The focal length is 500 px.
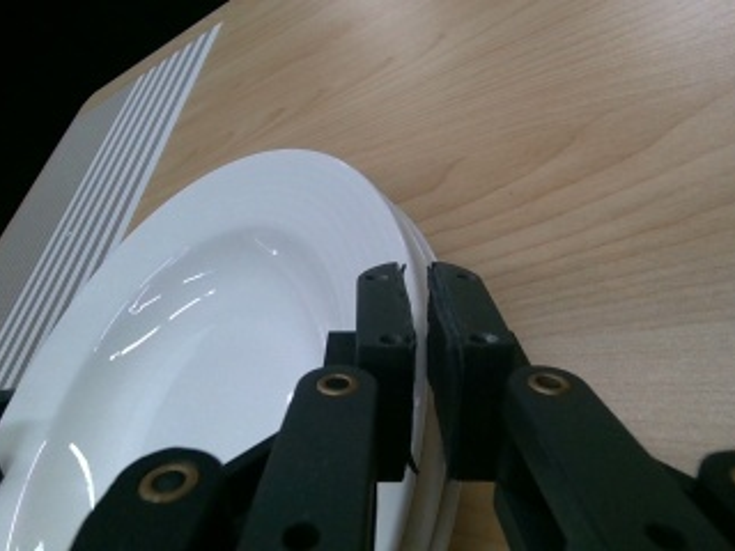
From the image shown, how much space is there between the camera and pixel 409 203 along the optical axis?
0.714ft

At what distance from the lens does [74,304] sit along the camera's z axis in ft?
0.770

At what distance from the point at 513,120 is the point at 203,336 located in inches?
6.25

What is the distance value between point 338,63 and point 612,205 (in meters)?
0.217

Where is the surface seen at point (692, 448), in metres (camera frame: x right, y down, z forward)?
(0.078, 0.042, 0.118)

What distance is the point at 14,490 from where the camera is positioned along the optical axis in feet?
0.647

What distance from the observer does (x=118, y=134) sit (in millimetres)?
522

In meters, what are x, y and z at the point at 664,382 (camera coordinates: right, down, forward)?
(0.078, 0.028, 0.128)

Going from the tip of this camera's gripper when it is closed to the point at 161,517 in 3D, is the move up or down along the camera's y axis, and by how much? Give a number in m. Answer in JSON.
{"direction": "down", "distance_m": 0.017}

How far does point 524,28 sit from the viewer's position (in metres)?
0.229

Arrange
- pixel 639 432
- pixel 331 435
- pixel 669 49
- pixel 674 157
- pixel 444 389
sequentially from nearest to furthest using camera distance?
1. pixel 331 435
2. pixel 444 389
3. pixel 639 432
4. pixel 674 157
5. pixel 669 49

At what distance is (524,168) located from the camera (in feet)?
0.621

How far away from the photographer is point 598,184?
0.168 meters

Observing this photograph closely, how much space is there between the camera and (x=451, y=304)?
88 millimetres

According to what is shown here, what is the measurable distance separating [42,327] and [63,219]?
151 millimetres

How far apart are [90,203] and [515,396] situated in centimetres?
49.2

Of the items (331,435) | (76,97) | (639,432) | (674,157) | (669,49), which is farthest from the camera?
(76,97)

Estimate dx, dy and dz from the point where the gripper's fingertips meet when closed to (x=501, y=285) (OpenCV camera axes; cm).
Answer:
(3.6, -0.3, 5.8)

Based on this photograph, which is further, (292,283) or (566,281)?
(292,283)

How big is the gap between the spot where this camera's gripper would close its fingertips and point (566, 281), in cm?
7.0

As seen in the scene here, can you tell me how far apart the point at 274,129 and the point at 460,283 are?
0.852ft

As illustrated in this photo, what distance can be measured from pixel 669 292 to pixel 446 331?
0.091m

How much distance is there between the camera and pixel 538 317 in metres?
0.157

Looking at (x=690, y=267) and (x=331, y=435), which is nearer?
(x=331, y=435)

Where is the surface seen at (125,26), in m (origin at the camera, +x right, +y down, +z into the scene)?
(-0.680, -0.701, 1.401)

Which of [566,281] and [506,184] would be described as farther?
[506,184]

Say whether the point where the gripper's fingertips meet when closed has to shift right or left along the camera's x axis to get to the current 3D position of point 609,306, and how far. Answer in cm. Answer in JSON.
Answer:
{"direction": "right", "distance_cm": 6.1}
